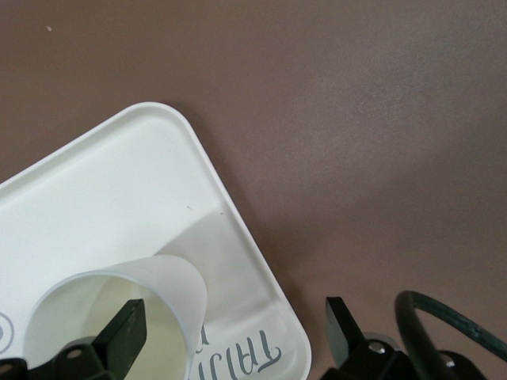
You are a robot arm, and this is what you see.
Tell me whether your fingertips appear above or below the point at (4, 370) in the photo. above
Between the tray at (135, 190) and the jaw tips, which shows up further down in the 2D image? the jaw tips
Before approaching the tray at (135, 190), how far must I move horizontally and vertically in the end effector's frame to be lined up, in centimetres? 7.4 centimetres left and 5.4 centimetres up
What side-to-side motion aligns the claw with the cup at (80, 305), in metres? 0.088 metres left
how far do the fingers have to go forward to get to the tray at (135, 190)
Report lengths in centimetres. approximately 6.0 centimetres
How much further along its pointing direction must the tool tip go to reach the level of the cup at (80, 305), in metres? approximately 0.009 metres
